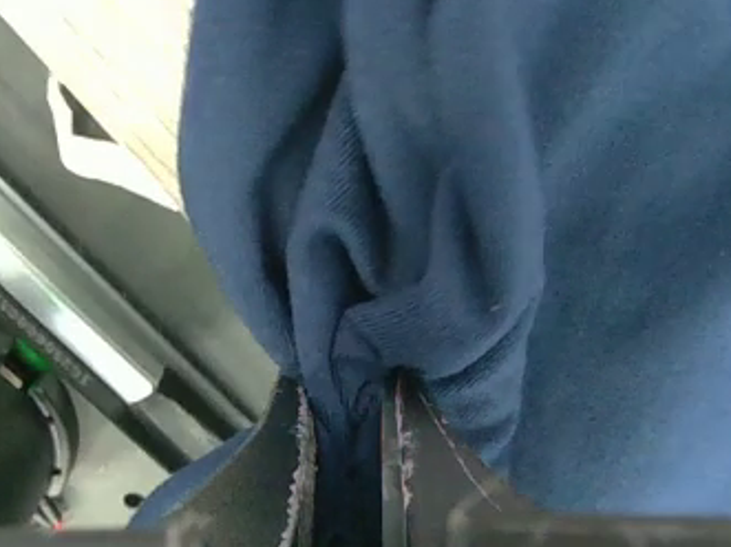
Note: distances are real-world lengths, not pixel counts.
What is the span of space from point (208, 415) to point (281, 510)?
0.523ft

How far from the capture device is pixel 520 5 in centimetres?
14.1

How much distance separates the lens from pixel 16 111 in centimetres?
21.6

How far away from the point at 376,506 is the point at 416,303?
29mm

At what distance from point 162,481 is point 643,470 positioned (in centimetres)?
13.0

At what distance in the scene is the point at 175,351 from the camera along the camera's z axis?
246 millimetres

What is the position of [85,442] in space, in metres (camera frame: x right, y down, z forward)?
(-0.076, 0.046, 0.236)

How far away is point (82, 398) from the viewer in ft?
0.761

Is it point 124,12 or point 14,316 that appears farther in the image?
point 14,316

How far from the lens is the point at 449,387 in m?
0.135

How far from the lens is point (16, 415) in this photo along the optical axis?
0.699ft

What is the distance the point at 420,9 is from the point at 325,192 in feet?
0.104

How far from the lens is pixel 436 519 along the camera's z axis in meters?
0.087

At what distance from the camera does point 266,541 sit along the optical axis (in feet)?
0.266

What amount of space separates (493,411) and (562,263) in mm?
46

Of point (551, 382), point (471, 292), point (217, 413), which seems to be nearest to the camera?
point (471, 292)

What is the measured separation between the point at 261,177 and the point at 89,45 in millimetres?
85

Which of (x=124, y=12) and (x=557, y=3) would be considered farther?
(x=124, y=12)

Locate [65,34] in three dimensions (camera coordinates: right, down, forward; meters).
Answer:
(-0.065, -0.052, 0.190)

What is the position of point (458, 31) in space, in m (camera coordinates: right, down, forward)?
(0.014, -0.036, 0.130)

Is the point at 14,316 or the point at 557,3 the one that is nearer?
the point at 557,3

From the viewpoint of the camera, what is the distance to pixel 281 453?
0.110m

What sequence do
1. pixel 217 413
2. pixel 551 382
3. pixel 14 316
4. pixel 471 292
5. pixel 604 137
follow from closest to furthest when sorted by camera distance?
pixel 471 292 < pixel 604 137 < pixel 551 382 < pixel 14 316 < pixel 217 413
